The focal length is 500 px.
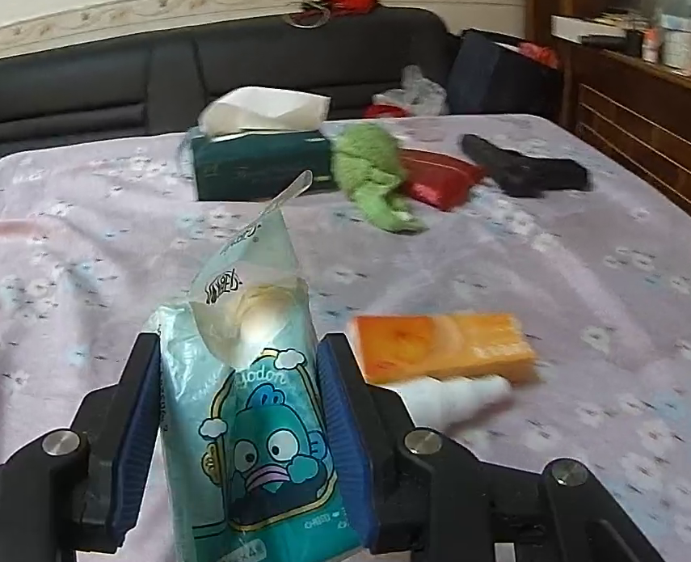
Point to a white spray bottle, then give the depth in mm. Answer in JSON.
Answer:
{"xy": [448, 397], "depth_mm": 241}

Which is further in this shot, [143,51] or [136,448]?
[143,51]

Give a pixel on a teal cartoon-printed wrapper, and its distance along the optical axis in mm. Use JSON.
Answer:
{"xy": [259, 417], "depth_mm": 101}

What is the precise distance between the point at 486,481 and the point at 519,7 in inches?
77.99

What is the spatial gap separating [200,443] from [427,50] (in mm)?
1561

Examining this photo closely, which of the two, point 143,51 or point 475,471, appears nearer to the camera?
point 475,471

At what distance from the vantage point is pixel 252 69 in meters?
1.39

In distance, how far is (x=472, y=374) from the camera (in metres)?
0.26

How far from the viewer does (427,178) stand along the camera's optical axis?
1.625 feet

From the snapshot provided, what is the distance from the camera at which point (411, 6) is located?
1.58 metres

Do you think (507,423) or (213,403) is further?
(507,423)

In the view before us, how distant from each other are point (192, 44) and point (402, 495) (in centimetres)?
157.4

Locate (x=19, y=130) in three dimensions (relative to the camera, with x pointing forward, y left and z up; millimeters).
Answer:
(1323, 1059, 481)

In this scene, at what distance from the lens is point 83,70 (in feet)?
4.32

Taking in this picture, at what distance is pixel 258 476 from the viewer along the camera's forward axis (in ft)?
0.31

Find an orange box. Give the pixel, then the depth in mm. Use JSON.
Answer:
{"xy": [444, 344], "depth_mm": 273}

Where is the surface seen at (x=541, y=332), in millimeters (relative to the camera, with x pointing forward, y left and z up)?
(318, -134, -37)

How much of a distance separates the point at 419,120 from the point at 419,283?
42.6 cm

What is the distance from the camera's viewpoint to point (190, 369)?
106 mm

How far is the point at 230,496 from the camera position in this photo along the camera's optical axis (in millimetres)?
94
